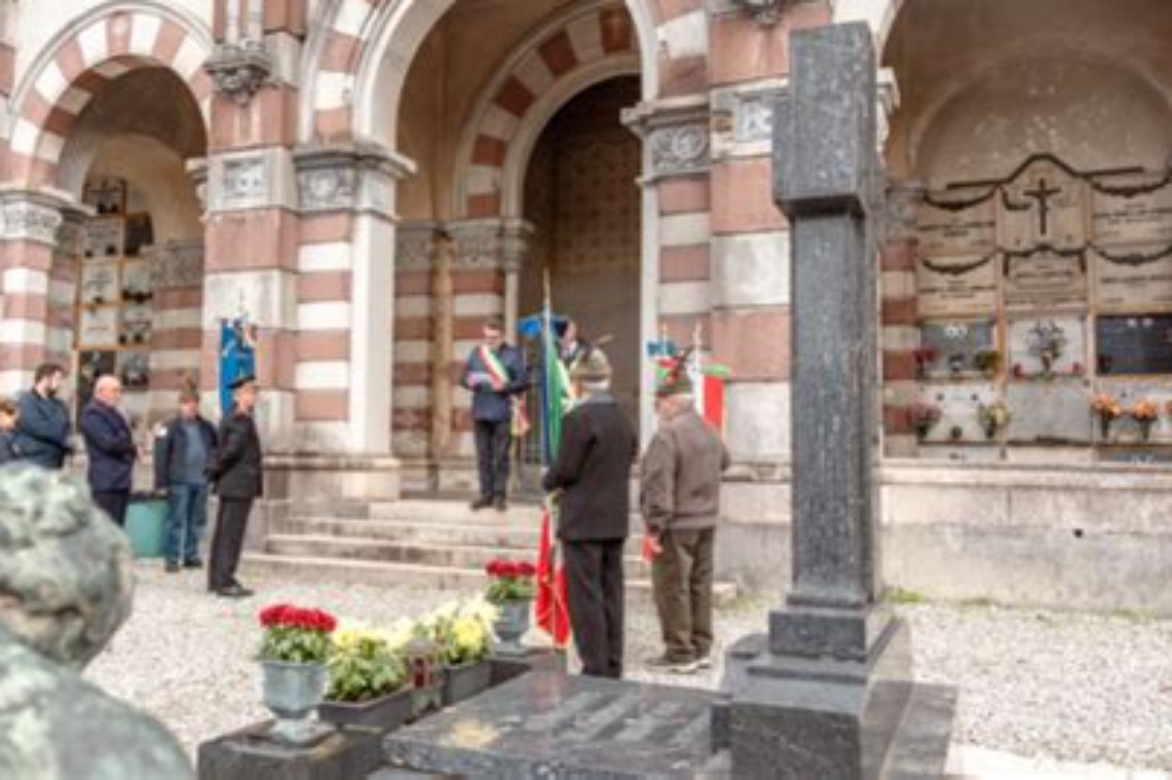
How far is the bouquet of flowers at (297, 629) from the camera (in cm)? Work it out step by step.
Opposite edges: (258, 624), (337, 624)
Physical span ≈ 30.1 cm
Span in the image = 337 − 258 = 79 px
Focal length ≈ 1070 px
Depth = focal length × physical span ÷ span in the image = 1070 × 30.1 ÷ 79 = 407.7 cm
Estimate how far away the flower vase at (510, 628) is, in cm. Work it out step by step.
Opposite edges: (512, 599), (512, 652)
Physical span ≈ 27.0 cm
Span in the image = 652 − 599 = 53 px
Depth = focal length × physical span ÷ span in the image = 1070 × 27.0 ÷ 53 = 545.1 cm
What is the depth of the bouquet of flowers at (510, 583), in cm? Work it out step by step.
Opposite edges: (485, 572), (536, 572)
Physical span ≈ 26.2 cm
Span in the image = 536 − 485 = 51 px
Depth = focal length × physical span ÷ span in the image = 1070 × 26.2 ÷ 51 = 549.7 cm
